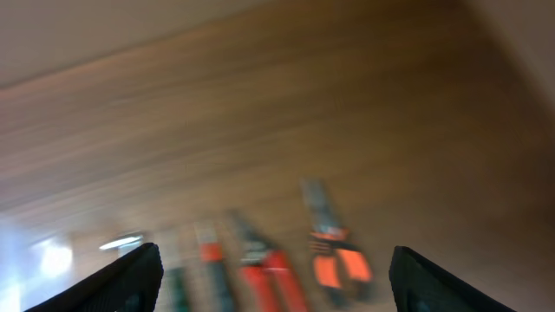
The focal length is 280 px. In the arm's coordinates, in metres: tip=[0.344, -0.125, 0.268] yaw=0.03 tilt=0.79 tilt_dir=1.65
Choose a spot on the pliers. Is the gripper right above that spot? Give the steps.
Pliers: at (264, 261)
Going straight down, the gripper lands at: (286, 259)
Gap right in the image: about -0.027 m
Gap up in the image: about -0.001 m
Image right, in the arm's axes = (cos(yaw), sin(yaw)) = (cos(0.03), sin(0.03)) = (1.000, 0.030)
Image up, in the arm's axes = (-sin(yaw), cos(yaw)) = (-0.030, 1.000)
Move = gap right * image right + gap up * image up = -0.027 * (1.000, 0.030) + (-0.001) * (-0.030, 1.000) = (-0.027, -0.002) m
Target = tip + move = (0.344, -0.125) + (-0.027, -0.002) = (0.317, -0.127) m
Distance to move = sqrt((-0.027)^2 + (-0.002)^2) = 0.027 m
Lined up (within 0.02 m)? 0.027 >= 0.02, so no
